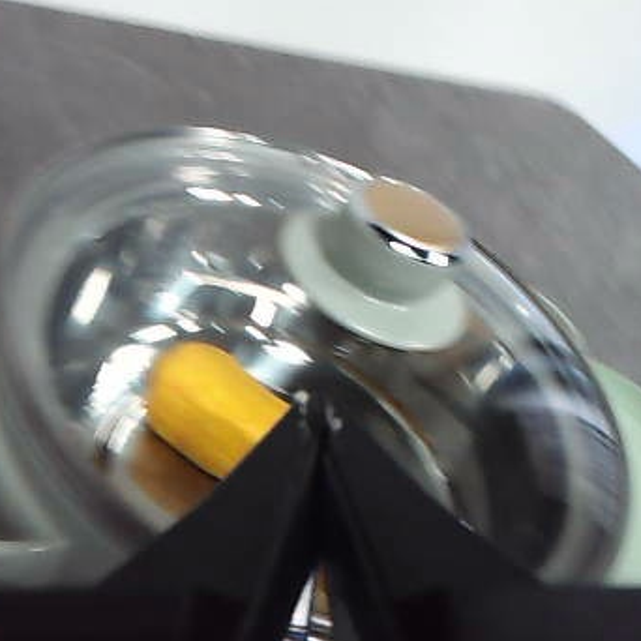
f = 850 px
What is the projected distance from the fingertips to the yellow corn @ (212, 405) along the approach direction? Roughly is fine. 18 centimeters
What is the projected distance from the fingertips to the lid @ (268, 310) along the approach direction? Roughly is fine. 24 centimeters
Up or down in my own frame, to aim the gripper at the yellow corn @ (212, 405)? down
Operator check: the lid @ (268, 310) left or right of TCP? left
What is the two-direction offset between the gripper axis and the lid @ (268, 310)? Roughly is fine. 2 centimeters left, 9 centimeters down
